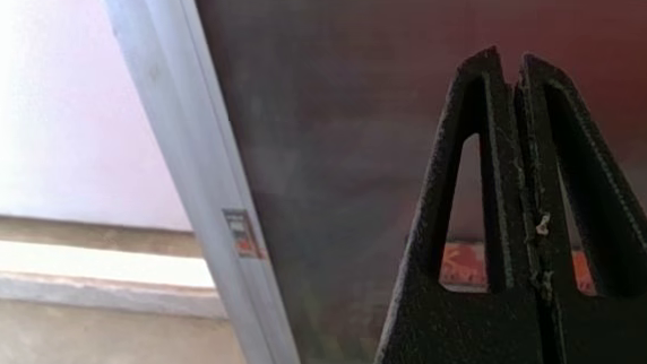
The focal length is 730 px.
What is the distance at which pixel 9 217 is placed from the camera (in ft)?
4.253

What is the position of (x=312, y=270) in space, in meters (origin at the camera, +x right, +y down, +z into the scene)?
(-0.009, 0.093, 0.823)

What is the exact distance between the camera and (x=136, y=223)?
1.241 meters

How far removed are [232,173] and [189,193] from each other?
6.4 cm

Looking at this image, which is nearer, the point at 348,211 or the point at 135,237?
the point at 348,211

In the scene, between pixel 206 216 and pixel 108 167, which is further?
pixel 108 167

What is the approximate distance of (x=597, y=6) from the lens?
458 mm

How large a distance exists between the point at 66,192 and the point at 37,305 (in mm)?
313

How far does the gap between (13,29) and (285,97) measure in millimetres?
491

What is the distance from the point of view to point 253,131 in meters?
0.644

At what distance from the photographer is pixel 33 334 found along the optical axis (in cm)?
138.9

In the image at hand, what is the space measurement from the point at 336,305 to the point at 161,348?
0.567 meters

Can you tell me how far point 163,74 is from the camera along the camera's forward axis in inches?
23.92

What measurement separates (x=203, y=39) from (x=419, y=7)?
0.170 meters

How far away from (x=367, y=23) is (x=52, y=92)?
2.046 ft

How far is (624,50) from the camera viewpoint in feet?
1.582

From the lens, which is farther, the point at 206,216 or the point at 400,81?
the point at 206,216

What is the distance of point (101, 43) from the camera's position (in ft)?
3.035

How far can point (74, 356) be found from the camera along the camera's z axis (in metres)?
1.357

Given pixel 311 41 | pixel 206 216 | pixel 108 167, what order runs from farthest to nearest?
pixel 108 167 > pixel 206 216 > pixel 311 41

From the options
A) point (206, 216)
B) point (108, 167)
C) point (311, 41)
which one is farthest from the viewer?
point (108, 167)

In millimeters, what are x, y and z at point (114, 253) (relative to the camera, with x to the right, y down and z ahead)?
(-328, 109, 1271)

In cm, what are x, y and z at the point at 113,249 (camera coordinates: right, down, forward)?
(-32.9, 10.2, 126.5)
